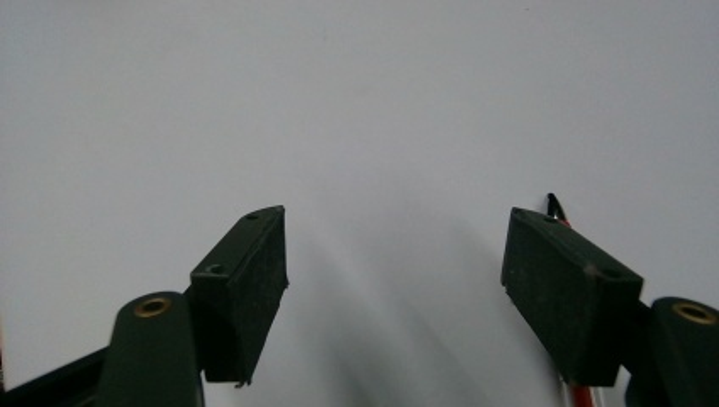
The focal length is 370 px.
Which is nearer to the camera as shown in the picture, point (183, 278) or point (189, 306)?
point (189, 306)

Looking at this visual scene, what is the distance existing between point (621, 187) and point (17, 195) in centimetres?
27.7

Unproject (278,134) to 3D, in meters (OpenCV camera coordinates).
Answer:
(-0.041, -0.035, 0.189)

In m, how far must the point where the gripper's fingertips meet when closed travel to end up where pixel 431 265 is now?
0.040

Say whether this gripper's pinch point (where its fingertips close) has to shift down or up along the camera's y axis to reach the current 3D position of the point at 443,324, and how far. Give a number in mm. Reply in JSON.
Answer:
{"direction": "down", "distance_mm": 36}

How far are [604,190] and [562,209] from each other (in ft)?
0.094

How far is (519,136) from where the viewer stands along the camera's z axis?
0.598 feet

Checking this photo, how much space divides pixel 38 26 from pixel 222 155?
0.706 feet

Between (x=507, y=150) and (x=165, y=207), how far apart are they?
0.530 feet

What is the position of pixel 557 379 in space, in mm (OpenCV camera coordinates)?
(63, 56, 117)

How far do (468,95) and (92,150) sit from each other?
201 mm

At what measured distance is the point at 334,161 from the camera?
0.579ft

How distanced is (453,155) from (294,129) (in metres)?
0.082

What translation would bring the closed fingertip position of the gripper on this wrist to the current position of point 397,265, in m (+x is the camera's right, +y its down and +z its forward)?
(0.006, 0.018, 0.031)

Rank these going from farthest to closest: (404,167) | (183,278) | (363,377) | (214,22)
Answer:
(214,22), (404,167), (183,278), (363,377)

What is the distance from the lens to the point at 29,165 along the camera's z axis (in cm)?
18.4

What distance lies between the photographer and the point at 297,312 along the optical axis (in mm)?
133

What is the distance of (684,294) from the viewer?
13.2 centimetres

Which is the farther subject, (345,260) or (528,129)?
(528,129)

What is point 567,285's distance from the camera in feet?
0.244

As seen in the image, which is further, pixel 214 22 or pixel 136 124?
pixel 214 22

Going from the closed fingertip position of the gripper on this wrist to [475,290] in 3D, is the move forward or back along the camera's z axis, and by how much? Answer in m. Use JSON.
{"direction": "forward", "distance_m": 0.023}

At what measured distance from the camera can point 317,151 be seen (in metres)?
0.181

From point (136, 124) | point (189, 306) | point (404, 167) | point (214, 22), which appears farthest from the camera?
point (214, 22)

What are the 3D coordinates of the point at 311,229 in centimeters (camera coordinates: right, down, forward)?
(-2.0, 1.1, 15.4)

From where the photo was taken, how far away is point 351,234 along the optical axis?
15.2 centimetres

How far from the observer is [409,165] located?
17.4cm
